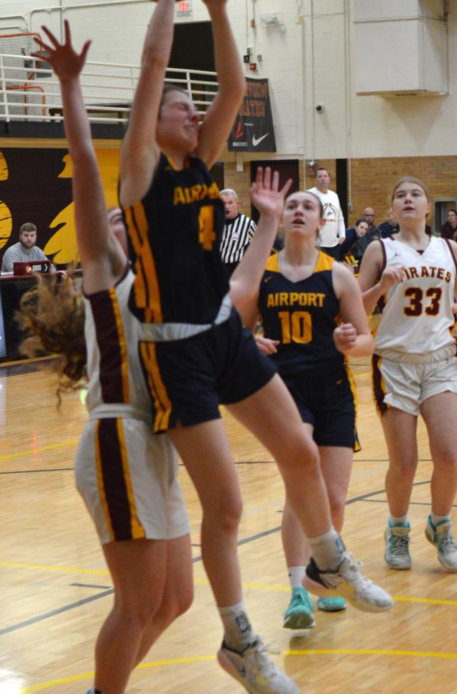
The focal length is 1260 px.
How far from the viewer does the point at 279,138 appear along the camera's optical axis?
24.0m

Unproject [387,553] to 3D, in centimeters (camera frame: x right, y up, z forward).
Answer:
(74, -96, 585)

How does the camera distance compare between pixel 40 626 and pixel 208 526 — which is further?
pixel 40 626

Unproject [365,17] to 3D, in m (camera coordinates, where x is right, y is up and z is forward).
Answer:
(2.42, 5.82, 22.18)

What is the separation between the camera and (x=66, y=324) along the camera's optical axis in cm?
372

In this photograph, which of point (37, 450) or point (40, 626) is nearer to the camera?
point (40, 626)

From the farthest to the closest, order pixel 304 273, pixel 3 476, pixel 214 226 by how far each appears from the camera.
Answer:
pixel 3 476 → pixel 304 273 → pixel 214 226

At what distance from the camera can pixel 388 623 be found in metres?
5.00

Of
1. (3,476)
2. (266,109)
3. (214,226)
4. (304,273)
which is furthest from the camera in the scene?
(266,109)

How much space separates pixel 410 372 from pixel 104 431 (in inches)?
96.3

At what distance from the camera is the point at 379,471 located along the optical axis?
8.28 metres

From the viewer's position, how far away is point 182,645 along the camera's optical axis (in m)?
4.81

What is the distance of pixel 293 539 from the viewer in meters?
4.98

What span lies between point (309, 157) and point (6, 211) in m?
7.18

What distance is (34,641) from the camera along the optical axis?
4920 millimetres

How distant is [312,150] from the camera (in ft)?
78.0

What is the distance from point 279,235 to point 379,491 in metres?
6.38

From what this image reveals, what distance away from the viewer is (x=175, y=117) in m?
3.43

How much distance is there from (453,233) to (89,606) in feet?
51.9

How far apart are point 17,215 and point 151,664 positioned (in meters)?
14.9

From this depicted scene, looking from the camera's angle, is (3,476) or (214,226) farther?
(3,476)

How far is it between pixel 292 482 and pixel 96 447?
588 millimetres

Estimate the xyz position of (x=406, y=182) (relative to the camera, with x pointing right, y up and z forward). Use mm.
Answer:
(787, 727, 5560)
